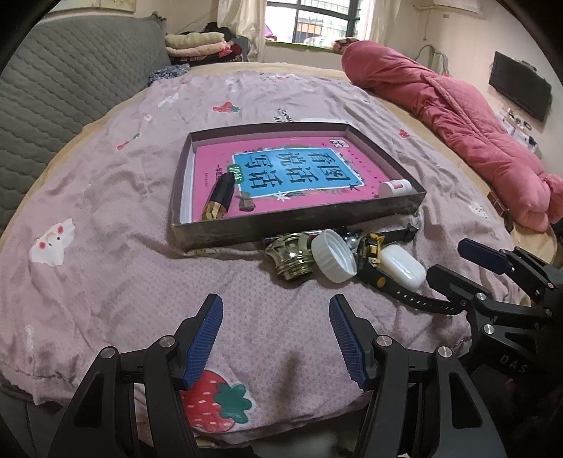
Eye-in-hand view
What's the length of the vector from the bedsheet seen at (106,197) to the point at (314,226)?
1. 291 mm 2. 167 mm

1. 291 mm

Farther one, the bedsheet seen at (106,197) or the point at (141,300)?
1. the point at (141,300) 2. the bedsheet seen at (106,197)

2. the bedsheet seen at (106,197)

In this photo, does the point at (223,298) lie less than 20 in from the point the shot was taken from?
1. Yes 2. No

1. Yes

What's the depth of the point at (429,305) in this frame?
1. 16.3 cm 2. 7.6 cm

1. 16.3 cm

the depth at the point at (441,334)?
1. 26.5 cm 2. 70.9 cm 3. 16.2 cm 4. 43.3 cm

3. 16.2 cm

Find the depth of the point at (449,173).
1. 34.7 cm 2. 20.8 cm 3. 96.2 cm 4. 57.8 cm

1. 34.7 cm

